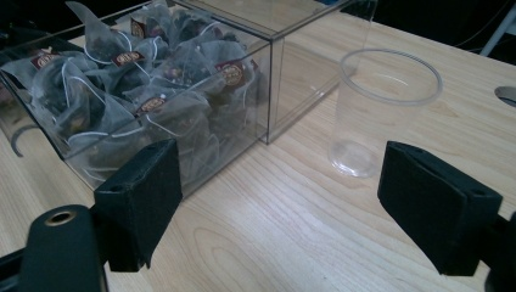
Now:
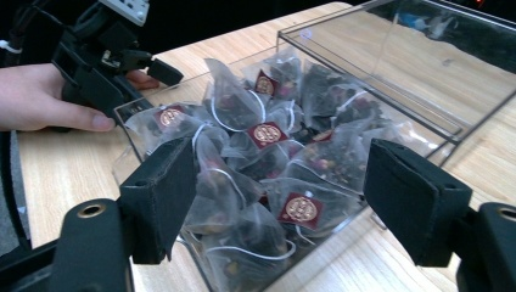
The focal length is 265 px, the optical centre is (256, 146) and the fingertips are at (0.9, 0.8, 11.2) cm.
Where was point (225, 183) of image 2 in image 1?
[82, 88]
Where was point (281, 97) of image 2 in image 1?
[149, 37]
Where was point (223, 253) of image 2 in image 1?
[82, 139]
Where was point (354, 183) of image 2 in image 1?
[196, 81]
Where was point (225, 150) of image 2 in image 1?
[91, 72]
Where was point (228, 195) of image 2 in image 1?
[87, 99]
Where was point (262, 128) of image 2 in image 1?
[124, 54]
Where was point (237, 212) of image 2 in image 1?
[98, 112]
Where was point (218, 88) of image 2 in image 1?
[88, 31]
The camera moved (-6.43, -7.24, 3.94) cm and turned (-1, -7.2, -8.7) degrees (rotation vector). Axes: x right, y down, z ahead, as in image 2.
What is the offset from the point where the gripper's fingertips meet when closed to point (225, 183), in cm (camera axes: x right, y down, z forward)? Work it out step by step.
In image 1: (82, 88)
Lens distortion: small
Without the rotation = (82, 88) rotated by (1, 7.2, 8.7) degrees = (136, 66)
Disparity in y = 66 − 183 = -117 px
Pixels from centre = 66 − 146 = -80 px
Depth = (focal length × move down − pixels from centre × move ahead) ÷ disparity = (265 × (-7.24) − (-80) × 3.94) ÷ (-117) = (-1918.6 − (-315.2)) ÷ (-117) = -1603.4 ÷ (-117) = 13.7 cm
Right of the camera = (x − centre x) × depth ÷ focal length = (225 − 256) × 13.7 ÷ 265 = -1.6 cm
Down from the camera = (y − centre y) × depth ÷ focal length = (183 − 146) × 13.7 ÷ 265 = 1.9 cm
From the fingertips = (right, down, depth) − fingertips = (-1.6, 1.9, 13.7) − (0.9, 0.8, 11.2) = (-2.5, 1.1, 2.5) cm
Would closing now pinch that exact spot? no
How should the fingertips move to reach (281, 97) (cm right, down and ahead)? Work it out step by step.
In image 1: (149, 37)
Lens distortion: small
Without the rotation = (149, 37) rotated by (1, 7.2, 8.7) degrees = (202, 24)
Disparity in x = 202 − 281 = -79 px
Pixels from centre = 202 − 256 = -54 px
Depth = (focal length × move right − pixels from centre × move ahead) ÷ disparity = (265 × (-6.43) − (-54) × 3.94) ÷ (-79) = (-1703.95 − (-212.76)) ÷ (-79) = -1491.19 ÷ (-79) = 18.9 cm
Right of the camera = (x − centre x) × depth ÷ focal length = (281 − 256) × 18.9 ÷ 265 = 1.8 cm
Down from the camera = (y − centre y) × depth ÷ focal length = (97 − 146) × 18.9 ÷ 265 = -3.5 cm
From the fingertips = (right, down, depth) − fingertips = (1.8, -3.5, 18.9) − (0.9, 0.8, 11.2) = (0.9, -4.3, 7.7) cm
Would closing now pinch that exact spot? no
